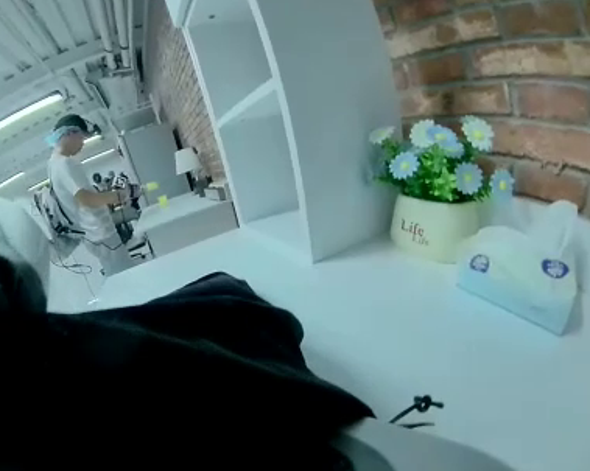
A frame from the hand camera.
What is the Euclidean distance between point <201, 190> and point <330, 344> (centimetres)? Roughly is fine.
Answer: approx. 146 centimeters
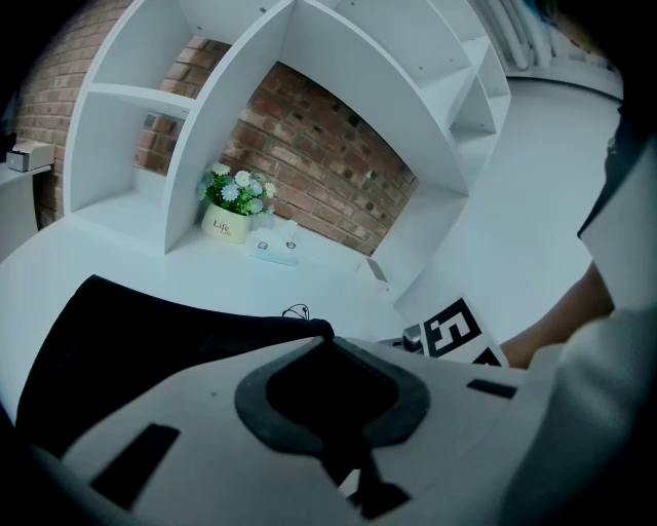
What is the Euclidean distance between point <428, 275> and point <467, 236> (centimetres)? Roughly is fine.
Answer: approx. 20 centimeters
